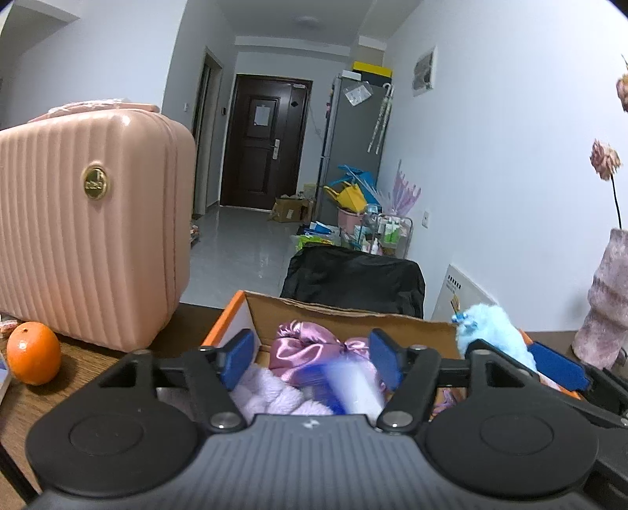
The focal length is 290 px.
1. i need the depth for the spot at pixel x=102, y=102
227 mm
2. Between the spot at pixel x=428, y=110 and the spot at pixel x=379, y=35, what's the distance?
1863 mm
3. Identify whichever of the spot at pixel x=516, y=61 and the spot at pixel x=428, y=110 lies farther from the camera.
the spot at pixel x=428, y=110
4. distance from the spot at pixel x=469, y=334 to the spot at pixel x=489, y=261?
1068 mm
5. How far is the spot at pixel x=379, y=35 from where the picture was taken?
2600 mm
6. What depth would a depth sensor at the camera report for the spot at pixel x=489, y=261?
1032 mm
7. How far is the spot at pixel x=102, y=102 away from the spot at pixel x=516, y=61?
1369 mm
